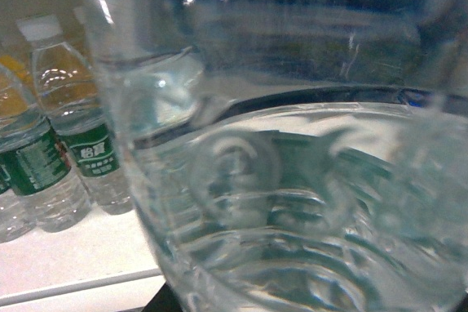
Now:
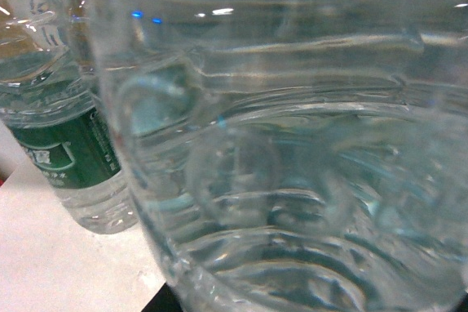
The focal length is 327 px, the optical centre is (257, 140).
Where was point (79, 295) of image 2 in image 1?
out of view
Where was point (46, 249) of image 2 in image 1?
out of view
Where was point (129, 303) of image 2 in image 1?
[5, 275]
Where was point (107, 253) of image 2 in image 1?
out of view
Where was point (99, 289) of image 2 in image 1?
out of view
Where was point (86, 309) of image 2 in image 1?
out of view
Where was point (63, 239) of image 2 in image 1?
out of view
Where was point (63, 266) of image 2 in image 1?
out of view
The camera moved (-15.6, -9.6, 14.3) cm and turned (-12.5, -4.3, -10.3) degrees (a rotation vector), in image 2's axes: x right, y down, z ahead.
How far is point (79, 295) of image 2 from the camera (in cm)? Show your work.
Match in image 1: out of view, so can't triangulate
Depth by eye ≈ 22.9 cm
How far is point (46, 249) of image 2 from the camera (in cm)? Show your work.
Match in image 1: out of view, so can't triangulate
Depth by eye ≈ 26.0 cm
